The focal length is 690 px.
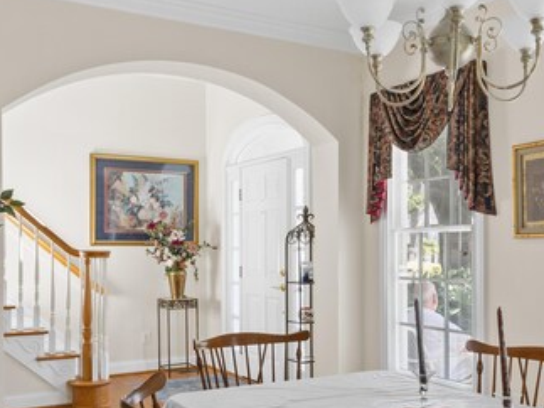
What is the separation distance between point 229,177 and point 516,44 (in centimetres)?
531

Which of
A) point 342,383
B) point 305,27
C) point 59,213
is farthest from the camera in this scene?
point 59,213

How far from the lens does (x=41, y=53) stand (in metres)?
4.17

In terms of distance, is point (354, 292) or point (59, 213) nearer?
point (354, 292)

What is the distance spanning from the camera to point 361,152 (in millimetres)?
5118

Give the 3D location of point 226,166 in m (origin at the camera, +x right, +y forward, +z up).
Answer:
(-0.46, 7.48, 0.40)

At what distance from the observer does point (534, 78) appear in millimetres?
3667

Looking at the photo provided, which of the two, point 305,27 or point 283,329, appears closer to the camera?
point 305,27

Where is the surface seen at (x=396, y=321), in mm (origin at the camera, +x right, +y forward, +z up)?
(884, 4821, -830)

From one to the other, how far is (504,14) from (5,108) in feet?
9.45

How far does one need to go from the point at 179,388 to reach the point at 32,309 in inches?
58.2

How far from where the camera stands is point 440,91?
4224 mm

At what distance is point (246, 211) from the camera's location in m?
7.11

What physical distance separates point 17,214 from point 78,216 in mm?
851

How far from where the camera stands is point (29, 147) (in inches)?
278

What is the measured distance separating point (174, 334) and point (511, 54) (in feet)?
16.2

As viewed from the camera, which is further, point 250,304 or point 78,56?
point 250,304

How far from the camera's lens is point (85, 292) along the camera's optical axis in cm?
599

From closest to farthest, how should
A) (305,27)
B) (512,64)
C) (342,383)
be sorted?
(342,383), (512,64), (305,27)

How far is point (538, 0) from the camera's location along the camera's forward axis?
1.95 metres

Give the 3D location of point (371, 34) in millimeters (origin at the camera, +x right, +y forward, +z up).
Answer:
(314, 2176, 530)

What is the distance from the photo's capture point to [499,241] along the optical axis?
3878 mm

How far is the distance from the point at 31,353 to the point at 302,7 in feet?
11.9
